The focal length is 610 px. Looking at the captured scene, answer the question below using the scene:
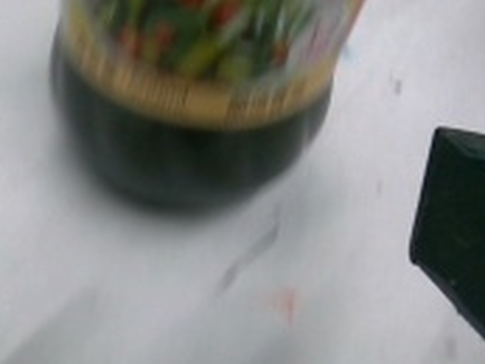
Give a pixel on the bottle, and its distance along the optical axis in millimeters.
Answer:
(205, 74), 109 millimeters

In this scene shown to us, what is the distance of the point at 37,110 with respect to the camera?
0.16 metres

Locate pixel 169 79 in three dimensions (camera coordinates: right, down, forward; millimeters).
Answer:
(-13, -18, 110)

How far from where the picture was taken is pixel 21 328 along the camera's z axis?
0.392 feet

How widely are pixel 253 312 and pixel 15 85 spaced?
3.52 inches

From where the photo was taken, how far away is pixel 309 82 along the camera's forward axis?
12.3 centimetres

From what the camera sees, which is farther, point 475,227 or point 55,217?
point 55,217

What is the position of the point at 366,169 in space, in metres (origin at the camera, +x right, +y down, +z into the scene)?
(0.032, -0.003, 0.171)

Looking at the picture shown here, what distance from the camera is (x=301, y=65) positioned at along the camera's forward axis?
4.54 inches

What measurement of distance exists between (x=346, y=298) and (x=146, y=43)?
74 mm

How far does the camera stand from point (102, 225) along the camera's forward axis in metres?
0.14

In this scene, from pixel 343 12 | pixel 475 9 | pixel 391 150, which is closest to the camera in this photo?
pixel 343 12

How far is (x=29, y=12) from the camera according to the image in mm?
182

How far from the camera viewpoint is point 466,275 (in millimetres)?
91

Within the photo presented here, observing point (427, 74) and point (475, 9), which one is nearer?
point (427, 74)

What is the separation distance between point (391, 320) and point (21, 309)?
81 mm

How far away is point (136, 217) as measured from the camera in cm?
14.4

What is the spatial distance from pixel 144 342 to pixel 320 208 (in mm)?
58
